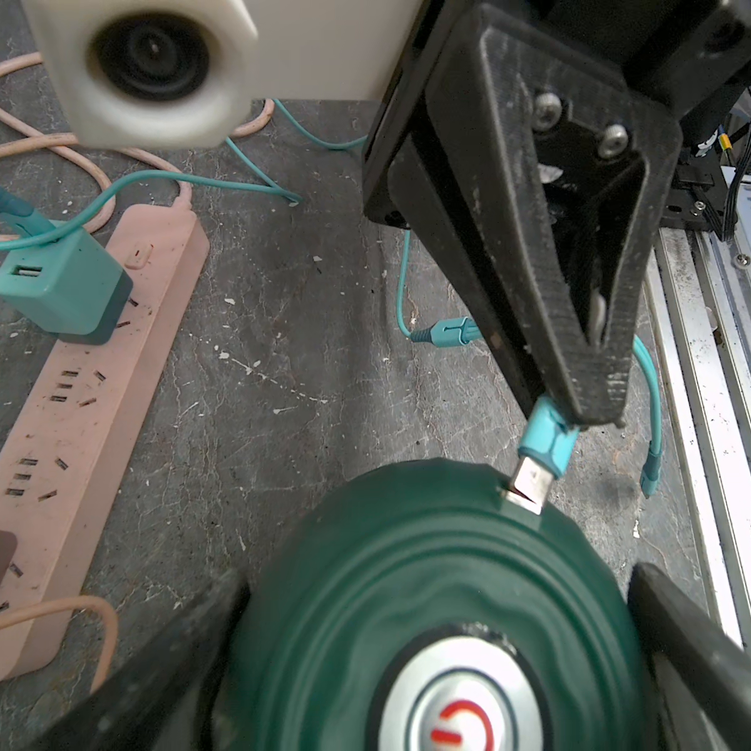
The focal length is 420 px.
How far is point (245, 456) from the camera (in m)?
0.230
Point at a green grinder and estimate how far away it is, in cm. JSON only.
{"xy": [437, 624], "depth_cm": 6.7}
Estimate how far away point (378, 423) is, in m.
0.245
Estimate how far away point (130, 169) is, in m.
0.306
